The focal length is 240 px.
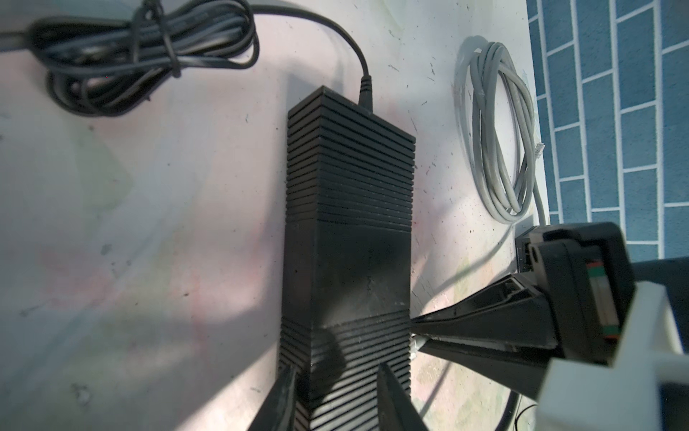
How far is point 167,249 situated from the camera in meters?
0.09

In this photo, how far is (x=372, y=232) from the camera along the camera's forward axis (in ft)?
0.35

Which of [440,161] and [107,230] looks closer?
[107,230]

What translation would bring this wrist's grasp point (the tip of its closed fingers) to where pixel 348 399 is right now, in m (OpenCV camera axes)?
(0.006, 0.011, 0.003)

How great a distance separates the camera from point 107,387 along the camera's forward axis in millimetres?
76

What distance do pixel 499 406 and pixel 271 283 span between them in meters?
0.33

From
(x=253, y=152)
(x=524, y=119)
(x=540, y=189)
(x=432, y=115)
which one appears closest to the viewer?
(x=253, y=152)

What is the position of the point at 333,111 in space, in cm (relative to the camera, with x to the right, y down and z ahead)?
(-0.1, -4.6, 9.6)

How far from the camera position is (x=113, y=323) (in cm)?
7.7

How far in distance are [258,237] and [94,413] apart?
0.07 meters

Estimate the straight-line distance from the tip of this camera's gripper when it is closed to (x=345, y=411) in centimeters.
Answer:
1.7

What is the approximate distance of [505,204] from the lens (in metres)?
0.28

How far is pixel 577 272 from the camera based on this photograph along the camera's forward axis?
0.310ft

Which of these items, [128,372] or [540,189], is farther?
[540,189]

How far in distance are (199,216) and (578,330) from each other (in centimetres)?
15.3

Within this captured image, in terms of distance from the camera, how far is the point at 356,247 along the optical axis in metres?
0.10

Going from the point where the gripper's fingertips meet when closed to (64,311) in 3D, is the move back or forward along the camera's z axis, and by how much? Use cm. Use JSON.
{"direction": "back", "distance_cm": 2.4}

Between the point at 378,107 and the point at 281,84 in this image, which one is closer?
the point at 281,84

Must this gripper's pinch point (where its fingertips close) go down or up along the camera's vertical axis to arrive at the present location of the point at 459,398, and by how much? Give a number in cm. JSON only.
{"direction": "down", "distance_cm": 9.0}

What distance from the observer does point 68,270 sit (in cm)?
7.1

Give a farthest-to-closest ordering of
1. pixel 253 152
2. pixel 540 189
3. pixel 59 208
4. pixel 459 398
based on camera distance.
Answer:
pixel 540 189 → pixel 459 398 → pixel 253 152 → pixel 59 208

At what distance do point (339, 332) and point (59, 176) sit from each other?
0.10 m

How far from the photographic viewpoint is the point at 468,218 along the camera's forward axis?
239mm

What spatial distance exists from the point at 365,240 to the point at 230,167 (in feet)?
0.21

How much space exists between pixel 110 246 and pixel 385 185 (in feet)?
0.34

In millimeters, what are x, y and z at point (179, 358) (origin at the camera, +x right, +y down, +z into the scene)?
(-57, 42, 88)

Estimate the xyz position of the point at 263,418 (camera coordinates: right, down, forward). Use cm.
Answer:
(-2.0, 4.8, 6.8)
